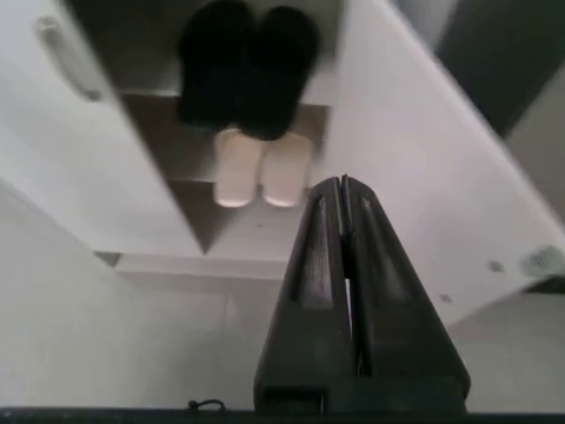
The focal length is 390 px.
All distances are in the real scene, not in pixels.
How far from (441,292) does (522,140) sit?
259mm

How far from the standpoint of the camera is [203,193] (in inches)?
40.34

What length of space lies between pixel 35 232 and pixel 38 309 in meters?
0.224

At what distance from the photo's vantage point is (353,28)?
34.4 centimetres

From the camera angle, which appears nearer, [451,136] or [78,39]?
[451,136]

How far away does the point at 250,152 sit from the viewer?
0.785 metres

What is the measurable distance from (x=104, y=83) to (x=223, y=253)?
0.575 metres

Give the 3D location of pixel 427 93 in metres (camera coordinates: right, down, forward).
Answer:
(0.106, -0.087, 0.274)

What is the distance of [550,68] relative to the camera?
376mm

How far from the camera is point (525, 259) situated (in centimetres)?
23.6

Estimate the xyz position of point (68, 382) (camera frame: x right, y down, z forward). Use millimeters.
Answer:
(-534, 427, 1011)

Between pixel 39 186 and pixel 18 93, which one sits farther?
pixel 39 186

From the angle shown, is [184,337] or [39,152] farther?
[184,337]

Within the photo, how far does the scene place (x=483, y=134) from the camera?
23.6cm

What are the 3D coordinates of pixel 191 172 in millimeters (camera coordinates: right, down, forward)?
(-180, -79, 784)

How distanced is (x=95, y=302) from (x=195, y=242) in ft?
1.345

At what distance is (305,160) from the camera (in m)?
0.775

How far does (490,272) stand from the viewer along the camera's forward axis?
27.9cm

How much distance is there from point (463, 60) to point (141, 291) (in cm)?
95.7

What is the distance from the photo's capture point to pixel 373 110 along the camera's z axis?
363 millimetres

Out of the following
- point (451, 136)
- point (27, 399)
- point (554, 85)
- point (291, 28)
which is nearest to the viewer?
point (451, 136)

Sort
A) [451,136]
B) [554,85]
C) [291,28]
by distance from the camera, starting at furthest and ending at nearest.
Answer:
[291,28] > [554,85] > [451,136]

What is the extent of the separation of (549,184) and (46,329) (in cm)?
120.1
